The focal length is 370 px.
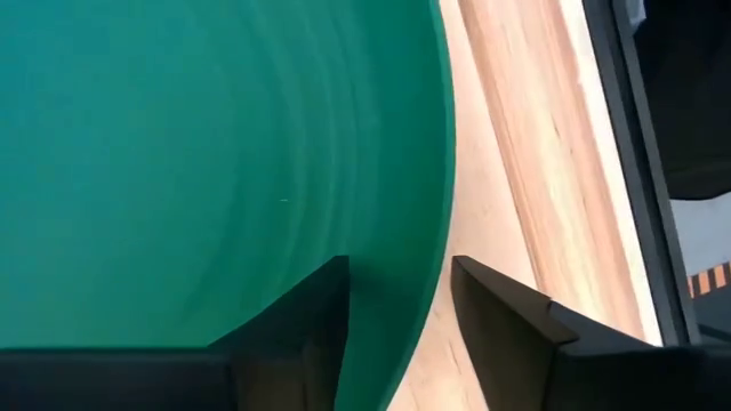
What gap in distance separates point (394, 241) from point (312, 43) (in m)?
0.07

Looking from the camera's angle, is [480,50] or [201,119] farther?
[480,50]

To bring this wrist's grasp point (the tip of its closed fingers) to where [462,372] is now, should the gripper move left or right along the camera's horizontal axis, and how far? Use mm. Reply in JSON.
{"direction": "right", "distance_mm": 27}

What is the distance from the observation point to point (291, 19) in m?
0.12

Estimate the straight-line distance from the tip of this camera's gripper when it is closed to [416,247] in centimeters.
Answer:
1.2

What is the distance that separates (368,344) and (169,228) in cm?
7.3

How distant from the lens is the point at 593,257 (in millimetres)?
159

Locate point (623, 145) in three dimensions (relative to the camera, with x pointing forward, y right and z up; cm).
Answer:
(15.9, 11.0, 2.8)

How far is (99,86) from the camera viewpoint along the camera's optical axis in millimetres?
114

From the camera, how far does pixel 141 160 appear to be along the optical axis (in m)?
0.12

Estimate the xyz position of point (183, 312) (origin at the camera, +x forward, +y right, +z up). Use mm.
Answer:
(119, -60, -34)

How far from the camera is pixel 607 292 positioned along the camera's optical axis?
16.1 cm

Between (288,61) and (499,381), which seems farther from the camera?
(288,61)

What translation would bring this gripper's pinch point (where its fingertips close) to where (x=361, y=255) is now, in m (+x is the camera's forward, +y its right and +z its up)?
(0.004, -0.012, 0.005)

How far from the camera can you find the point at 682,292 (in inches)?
6.67

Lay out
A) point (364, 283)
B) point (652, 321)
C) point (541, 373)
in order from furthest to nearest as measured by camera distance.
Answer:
1. point (652, 321)
2. point (364, 283)
3. point (541, 373)

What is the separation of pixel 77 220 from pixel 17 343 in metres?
0.04

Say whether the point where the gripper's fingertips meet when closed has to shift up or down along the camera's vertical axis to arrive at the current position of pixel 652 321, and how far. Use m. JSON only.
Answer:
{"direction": "down", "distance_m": 0.032}

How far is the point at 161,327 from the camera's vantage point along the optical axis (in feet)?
0.39

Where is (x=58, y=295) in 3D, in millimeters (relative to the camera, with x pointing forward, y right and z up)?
(113, -96, -27)

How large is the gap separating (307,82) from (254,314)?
0.08m

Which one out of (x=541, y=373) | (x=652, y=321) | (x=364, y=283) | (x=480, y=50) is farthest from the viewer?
(x=652, y=321)

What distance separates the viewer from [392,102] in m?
0.11

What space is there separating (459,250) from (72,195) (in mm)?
132

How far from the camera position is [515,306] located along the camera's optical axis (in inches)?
2.84

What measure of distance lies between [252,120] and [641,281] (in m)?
0.18

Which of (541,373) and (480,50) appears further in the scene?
(480,50)
